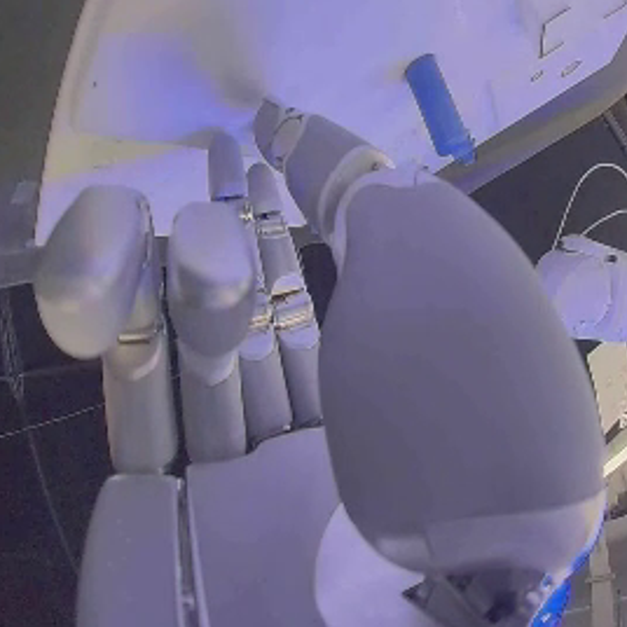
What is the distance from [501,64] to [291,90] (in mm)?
150

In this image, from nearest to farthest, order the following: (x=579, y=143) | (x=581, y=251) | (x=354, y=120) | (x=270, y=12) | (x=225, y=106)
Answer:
(x=270, y=12) < (x=225, y=106) < (x=354, y=120) < (x=581, y=251) < (x=579, y=143)

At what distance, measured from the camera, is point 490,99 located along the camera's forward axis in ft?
0.664

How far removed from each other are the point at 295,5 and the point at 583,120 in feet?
2.402

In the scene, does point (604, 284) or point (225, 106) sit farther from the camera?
point (604, 284)

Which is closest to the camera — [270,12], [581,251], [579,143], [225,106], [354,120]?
[270,12]

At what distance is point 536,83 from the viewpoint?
0.197 metres

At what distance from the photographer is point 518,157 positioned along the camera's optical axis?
0.563m

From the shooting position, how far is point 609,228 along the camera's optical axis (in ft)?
1.841

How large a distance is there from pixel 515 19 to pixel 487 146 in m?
0.290

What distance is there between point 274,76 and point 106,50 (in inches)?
2.44

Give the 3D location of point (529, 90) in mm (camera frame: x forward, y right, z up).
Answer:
(207, 193, 153)

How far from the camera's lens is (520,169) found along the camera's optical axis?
0.631m

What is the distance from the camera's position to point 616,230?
1.819 feet

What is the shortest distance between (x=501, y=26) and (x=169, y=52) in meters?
0.165

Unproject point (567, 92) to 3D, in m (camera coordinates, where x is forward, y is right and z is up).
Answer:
(0.271, 0.321, 0.211)

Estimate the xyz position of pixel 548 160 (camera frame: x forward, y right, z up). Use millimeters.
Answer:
(589, 571, 278)

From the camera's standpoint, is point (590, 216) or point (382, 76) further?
point (590, 216)

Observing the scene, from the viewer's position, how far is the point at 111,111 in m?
0.085

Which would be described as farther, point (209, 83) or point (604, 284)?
point (604, 284)

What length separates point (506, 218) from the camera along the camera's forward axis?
68.3 cm

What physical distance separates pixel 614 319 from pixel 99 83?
51.9cm

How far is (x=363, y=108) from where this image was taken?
154 mm
